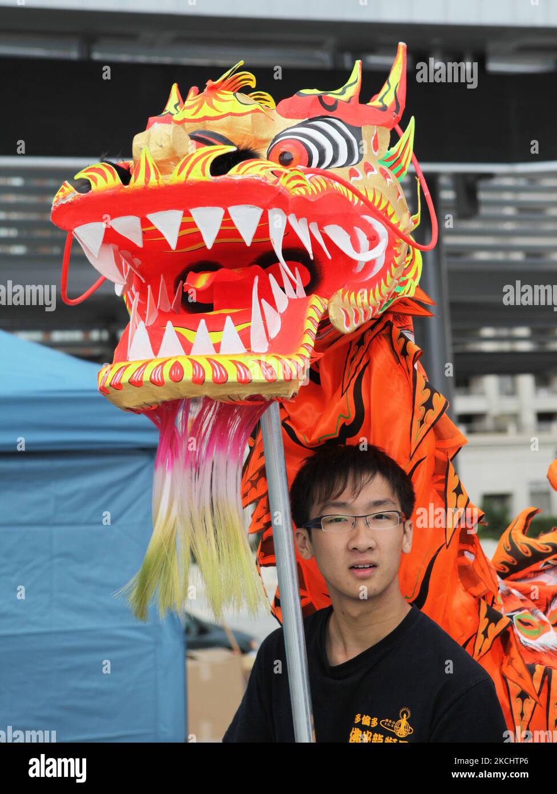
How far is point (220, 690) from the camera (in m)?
3.305
